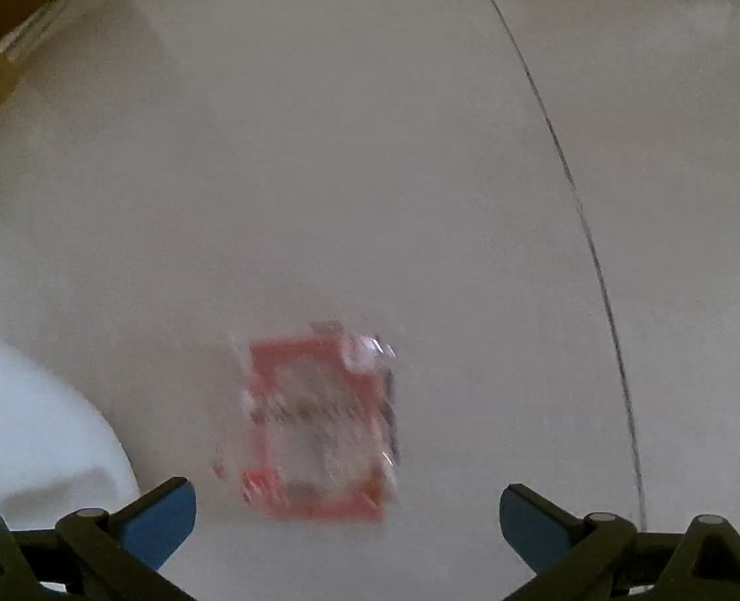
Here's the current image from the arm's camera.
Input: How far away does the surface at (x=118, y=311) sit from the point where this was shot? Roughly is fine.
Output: 288 millimeters.
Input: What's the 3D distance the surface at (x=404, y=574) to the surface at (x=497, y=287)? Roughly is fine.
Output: 129 millimeters.
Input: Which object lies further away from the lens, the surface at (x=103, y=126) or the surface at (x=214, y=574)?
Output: The surface at (x=103, y=126).
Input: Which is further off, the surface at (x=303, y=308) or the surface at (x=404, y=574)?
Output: The surface at (x=303, y=308).
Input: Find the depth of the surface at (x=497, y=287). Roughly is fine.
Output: 221 millimeters.
